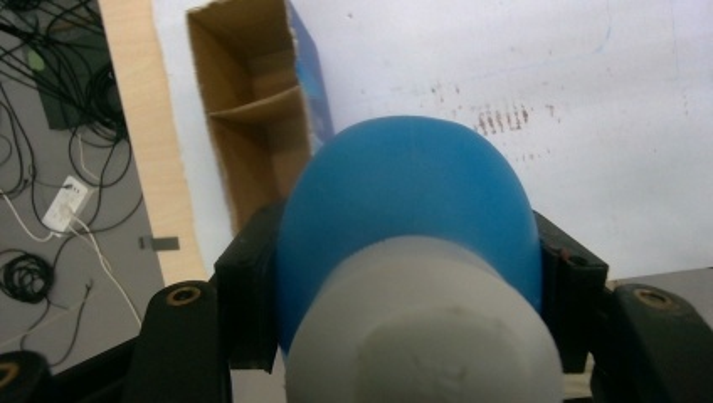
When you look at this picture and think about how far things are from the camera, which would you say is nearer, the power strip or the box? Answer: the box
how far apart the power strip at [68, 205] and the box at [266, 104] Answer: approx. 1360 millimeters
I'm about to grab the power strip. How wide is it? Answer: approx. 104 millimeters
